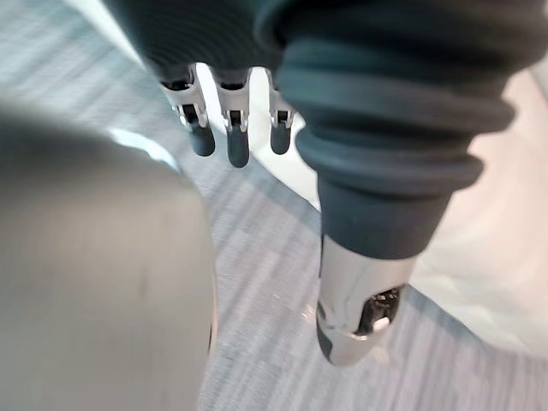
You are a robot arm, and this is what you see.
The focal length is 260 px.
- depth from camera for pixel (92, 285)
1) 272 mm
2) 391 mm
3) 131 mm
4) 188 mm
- 3)
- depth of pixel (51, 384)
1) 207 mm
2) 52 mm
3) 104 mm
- 3)
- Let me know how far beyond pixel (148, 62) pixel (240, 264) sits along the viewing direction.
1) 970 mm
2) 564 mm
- 2)
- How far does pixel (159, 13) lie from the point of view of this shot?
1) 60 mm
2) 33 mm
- 1)
